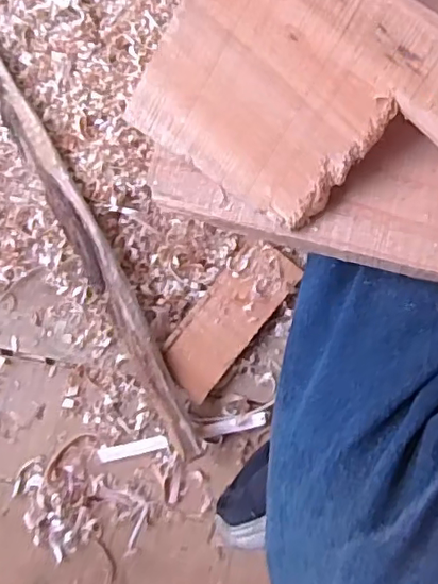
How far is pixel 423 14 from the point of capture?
225 millimetres

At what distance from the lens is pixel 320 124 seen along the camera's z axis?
26.0cm

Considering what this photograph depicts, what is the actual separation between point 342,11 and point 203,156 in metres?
0.093

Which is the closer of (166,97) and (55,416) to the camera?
(166,97)

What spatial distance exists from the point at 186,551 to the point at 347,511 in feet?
0.814

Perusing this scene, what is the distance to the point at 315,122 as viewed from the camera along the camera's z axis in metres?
0.260

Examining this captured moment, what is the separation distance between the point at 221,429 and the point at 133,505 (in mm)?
79

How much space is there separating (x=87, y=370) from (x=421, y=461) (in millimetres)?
293

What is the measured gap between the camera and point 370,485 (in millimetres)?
253

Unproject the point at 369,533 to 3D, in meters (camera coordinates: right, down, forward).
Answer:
(0.056, 0.084, 0.245)

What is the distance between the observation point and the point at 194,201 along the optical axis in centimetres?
30.6

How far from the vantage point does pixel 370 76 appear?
0.242 m

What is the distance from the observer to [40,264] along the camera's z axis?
1.594 feet

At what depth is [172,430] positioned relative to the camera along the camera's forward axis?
1.507 feet

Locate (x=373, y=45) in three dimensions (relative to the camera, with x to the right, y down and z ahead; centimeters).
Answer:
(6.4, -10.2, 23.6)

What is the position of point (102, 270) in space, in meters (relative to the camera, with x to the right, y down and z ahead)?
(-0.082, -0.020, 0.463)

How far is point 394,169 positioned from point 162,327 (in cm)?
24.2

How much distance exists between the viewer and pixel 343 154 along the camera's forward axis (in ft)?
0.856

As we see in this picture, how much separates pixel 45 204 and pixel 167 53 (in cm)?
24.0
